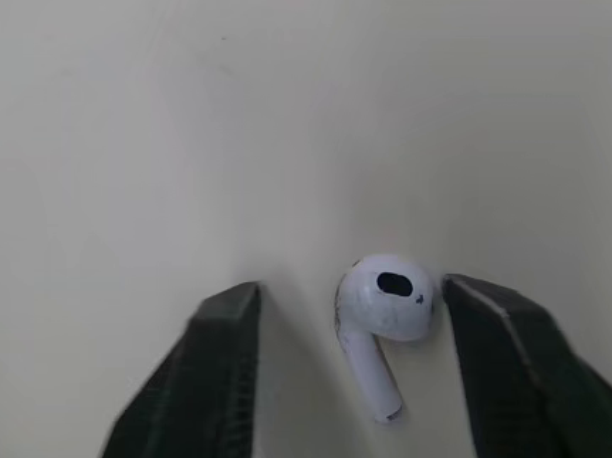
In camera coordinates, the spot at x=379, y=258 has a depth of 9.9 centimetres.
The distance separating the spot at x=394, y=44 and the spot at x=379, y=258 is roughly 3.9 centimetres.
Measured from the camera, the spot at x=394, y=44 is 10.0 centimetres away.
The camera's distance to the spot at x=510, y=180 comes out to 10.0 centimetres.
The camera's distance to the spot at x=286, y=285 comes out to 10.2 centimetres.
